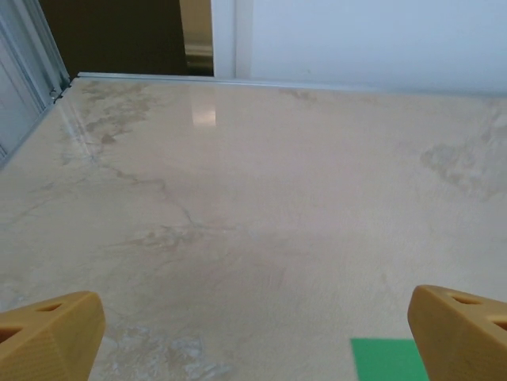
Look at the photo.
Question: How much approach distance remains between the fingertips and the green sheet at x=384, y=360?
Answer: around 2.6in

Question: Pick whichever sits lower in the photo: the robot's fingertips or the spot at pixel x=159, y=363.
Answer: the spot at pixel x=159, y=363

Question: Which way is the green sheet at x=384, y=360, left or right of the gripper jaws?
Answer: right

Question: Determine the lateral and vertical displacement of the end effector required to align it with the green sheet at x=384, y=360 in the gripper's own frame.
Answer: 3.5in to the right, then 4.8in down

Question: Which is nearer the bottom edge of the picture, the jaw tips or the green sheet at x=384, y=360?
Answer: the green sheet at x=384, y=360

